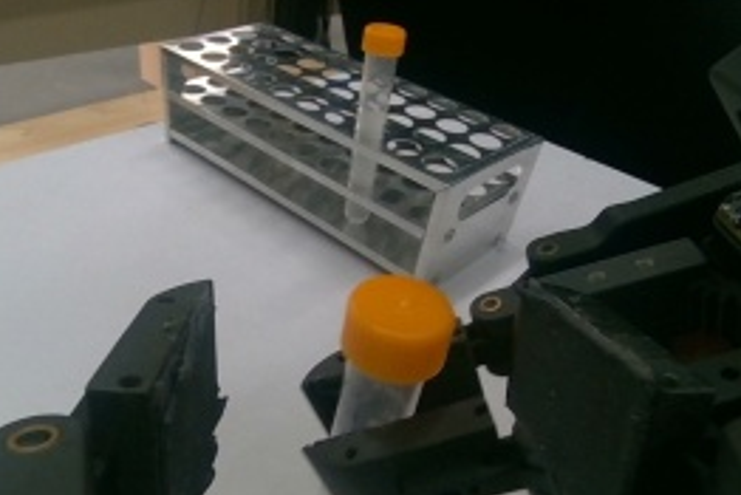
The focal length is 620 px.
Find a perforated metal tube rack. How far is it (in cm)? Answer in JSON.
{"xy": [258, 86], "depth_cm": 38.3}
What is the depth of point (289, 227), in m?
0.394
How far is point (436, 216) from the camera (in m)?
0.316
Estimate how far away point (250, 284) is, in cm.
34.9
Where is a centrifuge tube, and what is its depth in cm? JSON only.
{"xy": [400, 321], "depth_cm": 11.5}
